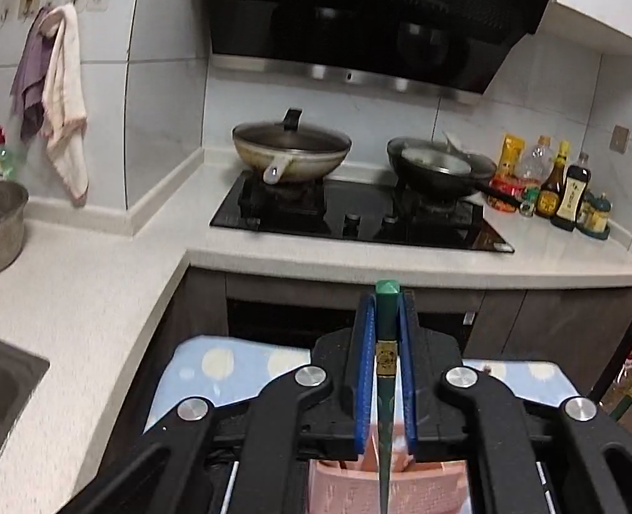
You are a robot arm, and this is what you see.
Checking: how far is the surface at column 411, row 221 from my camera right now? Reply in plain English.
100.7cm, roughly.
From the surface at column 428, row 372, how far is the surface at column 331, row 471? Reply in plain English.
It comes to 27.2cm.
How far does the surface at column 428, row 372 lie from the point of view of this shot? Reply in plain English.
Looks like 8.2cm.
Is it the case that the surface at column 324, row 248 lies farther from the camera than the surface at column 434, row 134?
nope
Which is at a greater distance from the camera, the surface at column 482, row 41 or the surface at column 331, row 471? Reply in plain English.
It's the surface at column 482, row 41.
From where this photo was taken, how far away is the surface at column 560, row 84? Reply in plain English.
It's about 112.4cm away.
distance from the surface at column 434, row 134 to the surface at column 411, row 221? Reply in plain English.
approx 42.6cm
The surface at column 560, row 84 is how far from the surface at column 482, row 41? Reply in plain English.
I get 49.2cm.
